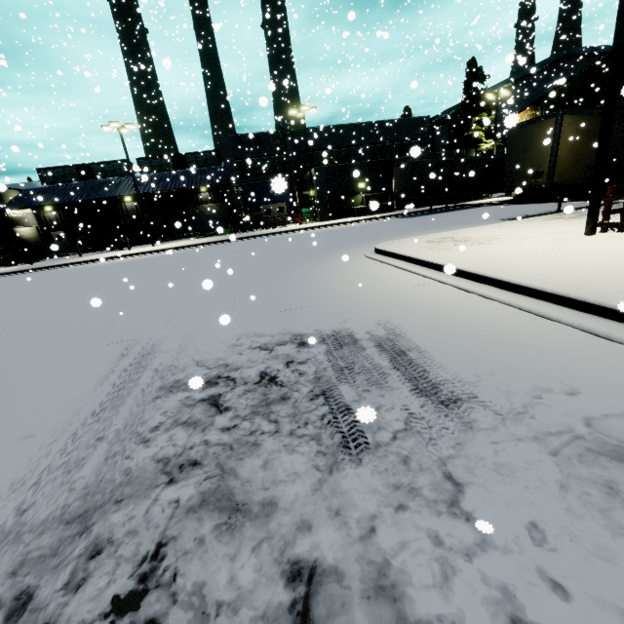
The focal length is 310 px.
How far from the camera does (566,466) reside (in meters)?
2.24

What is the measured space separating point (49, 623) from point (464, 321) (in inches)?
203

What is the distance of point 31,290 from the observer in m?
14.4

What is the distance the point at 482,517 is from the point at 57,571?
274 cm

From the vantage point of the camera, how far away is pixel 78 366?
515 centimetres

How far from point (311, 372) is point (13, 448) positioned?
3.28 m

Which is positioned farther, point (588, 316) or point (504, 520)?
point (588, 316)

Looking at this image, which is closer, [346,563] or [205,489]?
[346,563]

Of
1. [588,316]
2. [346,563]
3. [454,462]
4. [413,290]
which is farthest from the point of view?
[413,290]

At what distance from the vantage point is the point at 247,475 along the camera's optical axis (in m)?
2.54

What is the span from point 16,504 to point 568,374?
5223 millimetres

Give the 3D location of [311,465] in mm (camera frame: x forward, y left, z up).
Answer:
(2543, 4, -1252)

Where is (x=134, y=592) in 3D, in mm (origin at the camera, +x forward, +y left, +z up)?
(1831, 1044, -1645)

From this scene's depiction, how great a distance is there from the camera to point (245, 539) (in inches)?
80.3

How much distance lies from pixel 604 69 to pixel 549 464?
3482 cm

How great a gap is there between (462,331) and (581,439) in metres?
2.15

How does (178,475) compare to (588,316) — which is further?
(588,316)

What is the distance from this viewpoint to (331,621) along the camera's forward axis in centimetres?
158

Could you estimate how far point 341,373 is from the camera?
12.5 ft

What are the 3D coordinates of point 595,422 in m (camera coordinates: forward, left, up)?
(2.59, -2.35, -0.92)

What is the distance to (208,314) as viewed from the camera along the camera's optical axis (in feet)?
22.9

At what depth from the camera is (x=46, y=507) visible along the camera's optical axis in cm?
250

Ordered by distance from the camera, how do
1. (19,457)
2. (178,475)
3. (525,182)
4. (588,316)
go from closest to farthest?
1. (178,475)
2. (19,457)
3. (588,316)
4. (525,182)
